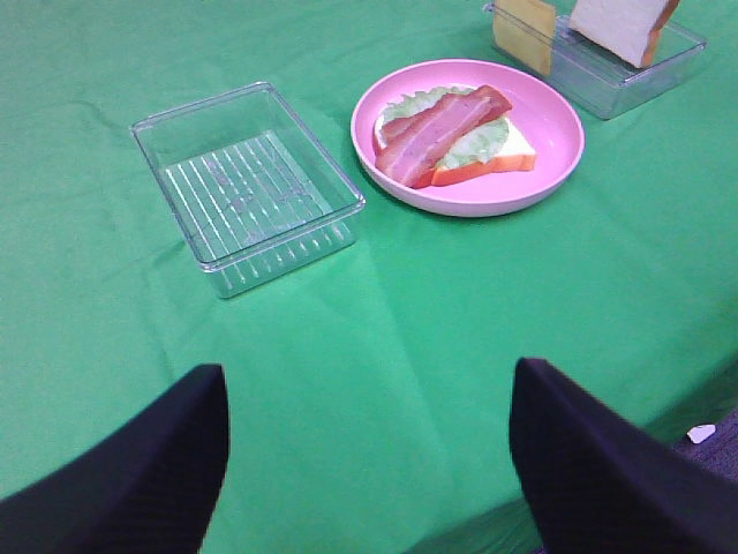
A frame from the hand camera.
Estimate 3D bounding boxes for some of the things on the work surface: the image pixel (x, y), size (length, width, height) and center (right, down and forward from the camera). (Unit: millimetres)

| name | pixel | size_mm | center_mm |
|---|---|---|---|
| clear plastic container | [256, 199] | [194, 132, 50] | [-104, -82, 482] |

